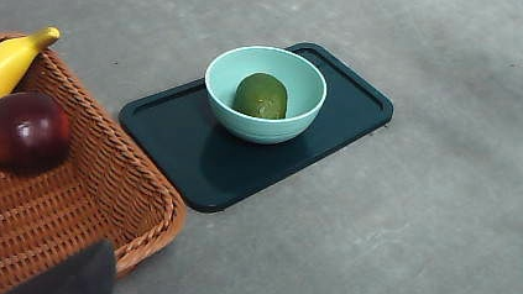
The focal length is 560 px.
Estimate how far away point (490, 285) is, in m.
0.49
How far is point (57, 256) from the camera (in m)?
0.43
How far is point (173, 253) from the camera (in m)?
0.46
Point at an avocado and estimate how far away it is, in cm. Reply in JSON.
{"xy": [260, 95], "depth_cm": 56.1}
